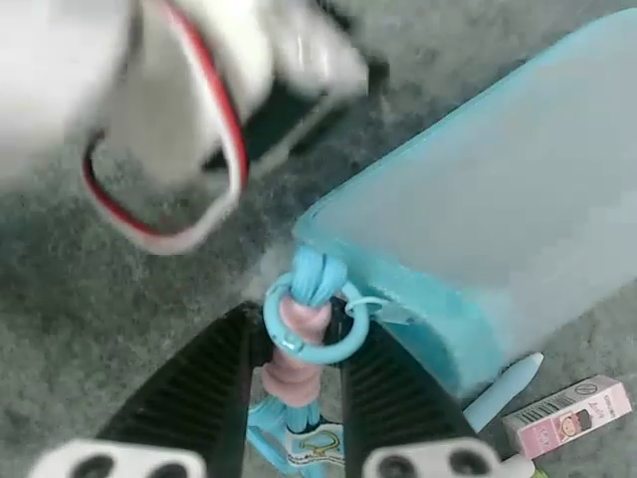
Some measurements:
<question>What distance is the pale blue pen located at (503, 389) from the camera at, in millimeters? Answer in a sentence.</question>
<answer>From the viewpoint of this photo, the pale blue pen located at (503, 389) is 220 mm away.</answer>
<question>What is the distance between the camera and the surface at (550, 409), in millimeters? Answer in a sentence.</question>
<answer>In camera coordinates, the surface at (550, 409) has a depth of 218 mm.</answer>
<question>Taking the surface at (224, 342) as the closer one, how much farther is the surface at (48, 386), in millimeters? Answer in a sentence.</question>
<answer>Relative to the surface at (224, 342), the surface at (48, 386) is further back by 88 mm.</answer>
